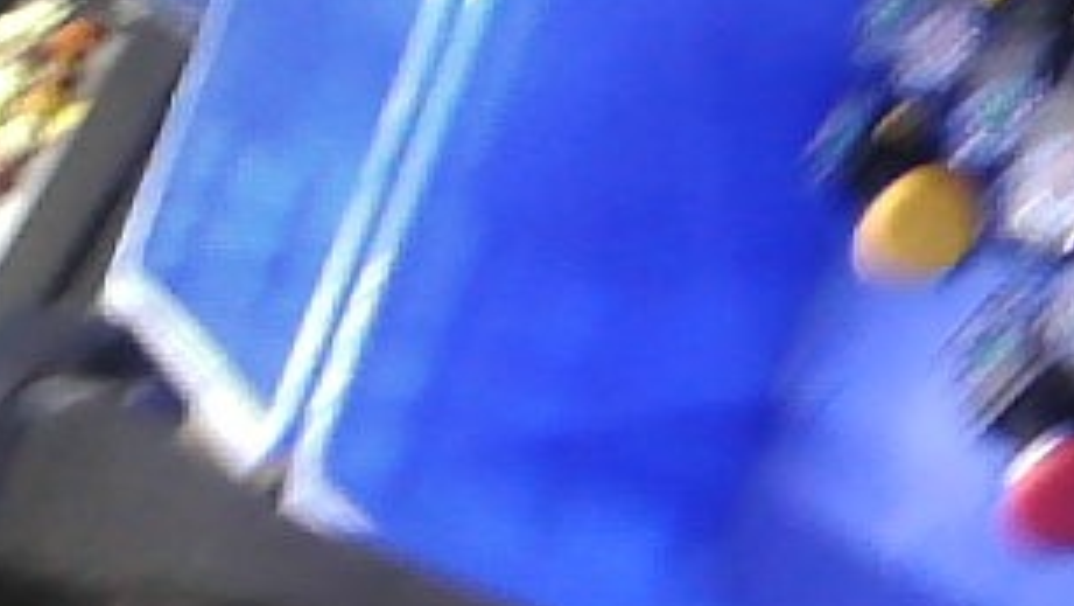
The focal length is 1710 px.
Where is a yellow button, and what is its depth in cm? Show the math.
Pixel: (925, 222)
Endpoints: (870, 277), (964, 183)
Apparent size = sqrt((964 - 870)**2 + (277 - 183)**2) = 133 px
Physical size ~ 4.3 cm
Depth = focal length * physical size / apparent size = 1710 * 4.3 / 133 = 55.3 cm
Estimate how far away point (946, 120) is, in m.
0.555
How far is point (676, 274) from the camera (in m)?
0.609
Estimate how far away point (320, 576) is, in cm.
17.8
